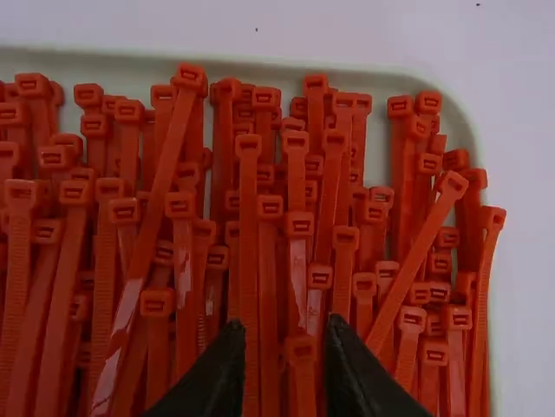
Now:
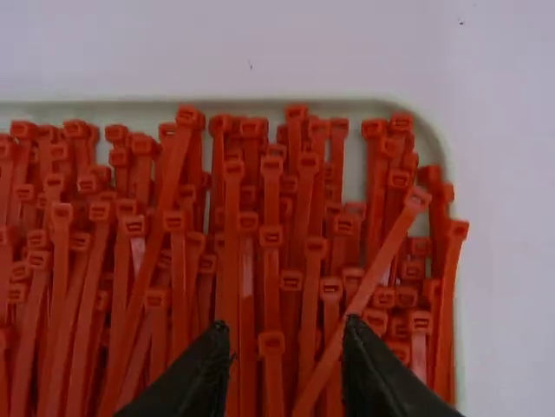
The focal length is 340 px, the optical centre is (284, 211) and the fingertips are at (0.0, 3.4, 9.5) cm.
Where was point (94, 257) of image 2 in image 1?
[66, 251]
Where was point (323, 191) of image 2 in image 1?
[349, 174]
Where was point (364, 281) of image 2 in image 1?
[400, 275]
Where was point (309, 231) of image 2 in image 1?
[336, 219]
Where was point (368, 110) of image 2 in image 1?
[392, 87]
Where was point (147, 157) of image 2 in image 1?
[134, 127]
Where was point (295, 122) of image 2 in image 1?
[316, 93]
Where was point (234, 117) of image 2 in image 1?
[242, 84]
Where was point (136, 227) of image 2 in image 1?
[127, 212]
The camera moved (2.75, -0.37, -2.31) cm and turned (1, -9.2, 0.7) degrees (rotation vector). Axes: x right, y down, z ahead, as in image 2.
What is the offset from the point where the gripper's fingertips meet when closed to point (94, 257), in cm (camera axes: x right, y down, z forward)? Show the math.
Same point in image 1: (66, 251)
Lens distortion: small
Corrected for the turn = (66, 251) rotated by (-1, 9.2, -0.7) degrees = (137, 256)
Disparity in x = 137 - 94 = 43 px
Pixels from centre = 137 - 284 = -147 px
Depth = (focal length * move right - pixels from centre * move ahead) / disparity = (340 * 2.75 - (-147) * (-2.31)) / 43 = (935 - 339.57) / 43 = 595.43 / 43 = 13.8 cm
Right of the camera = (x - centre x) * depth / focal length = (94 - 284) * 13.8 / 340 = -7.7 cm
Down from the camera = (y - centre y) * depth / focal length = (257 - 211) * 13.8 / 340 = 1.9 cm
From the fingertips = (right, down, depth) - fingertips = (-7.7, 1.9, 13.8) - (0.0, 3.4, 9.5) = (-7.7, -1.5, 4.3) cm
Between the fingers? no
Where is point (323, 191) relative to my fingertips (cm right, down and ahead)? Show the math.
Same point in image 1: (349, 174)
Lens distortion: small
Corrected for the turn = (349, 174) rotated by (-1, 9.2, -0.7) degrees = (407, 177)
Disparity in x = 407 - 323 = 84 px
Pixels from centre = 407 - 284 = 123 px
Depth = (focal length * move right - pixels from centre * move ahead) / disparity = (340 * 2.75 - 123 * (-2.31)) / 84 = (935 - (-284.13)) / 84 = 1219.13 / 84 = 14.5 cm
Right of the camera = (x - centre x) * depth / focal length = (323 - 284) * 14.5 / 340 = 1.7 cm
Down from the camera = (y - centre y) * depth / focal length = (191 - 211) * 14.5 / 340 = -0.9 cm
From the fingertips = (right, down, depth) - fingertips = (1.7, -0.9, 14.5) - (0.0, 3.4, 9.5) = (1.7, -4.3, 5.0) cm
Between the fingers? no
